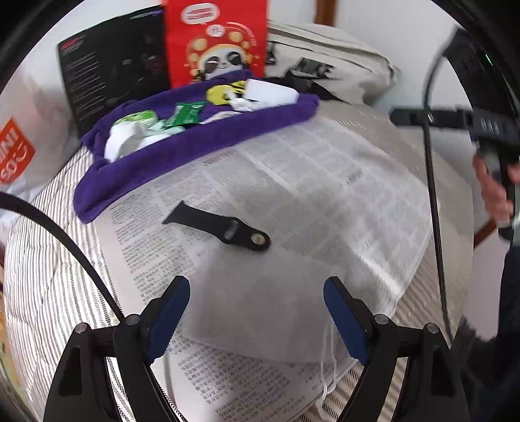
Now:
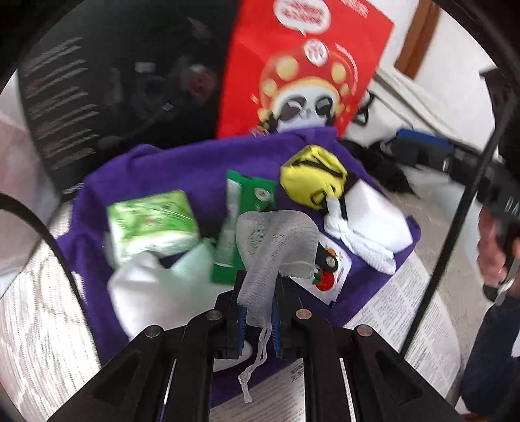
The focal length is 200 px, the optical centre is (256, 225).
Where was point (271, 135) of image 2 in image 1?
[202, 82]
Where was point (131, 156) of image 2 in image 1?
[123, 105]
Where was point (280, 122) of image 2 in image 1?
[206, 74]
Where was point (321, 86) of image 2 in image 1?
[227, 47]
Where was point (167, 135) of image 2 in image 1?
[142, 94]
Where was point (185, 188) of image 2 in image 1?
hidden
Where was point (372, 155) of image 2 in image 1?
[286, 79]
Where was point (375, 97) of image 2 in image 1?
[275, 42]
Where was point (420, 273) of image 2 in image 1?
[336, 129]
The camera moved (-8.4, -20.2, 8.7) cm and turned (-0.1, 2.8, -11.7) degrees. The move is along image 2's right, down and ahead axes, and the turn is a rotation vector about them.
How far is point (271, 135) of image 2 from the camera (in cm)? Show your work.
Same point in image 1: (202, 82)
Lens distortion: too large to triangulate
Depth ≈ 23.1 cm
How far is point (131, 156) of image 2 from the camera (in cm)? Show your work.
Same point in image 1: (123, 105)
Lens distortion: too large to triangulate
Depth ≈ 16.0 cm
